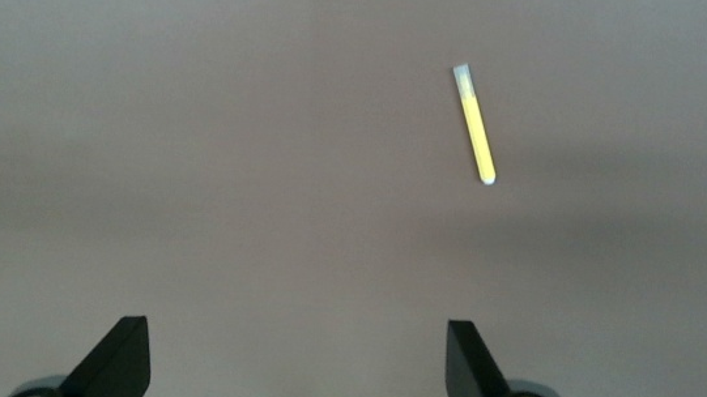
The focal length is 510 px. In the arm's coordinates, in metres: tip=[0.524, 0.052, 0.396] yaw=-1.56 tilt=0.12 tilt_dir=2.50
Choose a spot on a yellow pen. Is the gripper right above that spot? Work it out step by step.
Yellow pen: pixel (461, 72)
Where the gripper would land: (349, 125)
Gap right in the picture: about 0.119 m
Gap up in the picture: about 0.057 m
Picture right, in the arm's axes = (cos(yaw), sin(yaw)) = (cos(-1.56), sin(-1.56)) = (0.011, -1.000)
Picture up, in the arm's axes = (-sin(yaw), cos(yaw)) = (1.000, 0.011)
Move = gap right * picture right + gap up * picture up = 0.119 * (0.011, -1.000) + 0.057 * (1.000, 0.011) = (0.058, -0.118) m
Target = tip + move = (0.524, 0.052) + (0.058, -0.118) = (0.582, -0.066) m
Length of the move = sqrt(0.058^2 + (-0.118)^2) = 0.131 m
Lined up (within 0.02 m)? 0.131 >= 0.02, so no
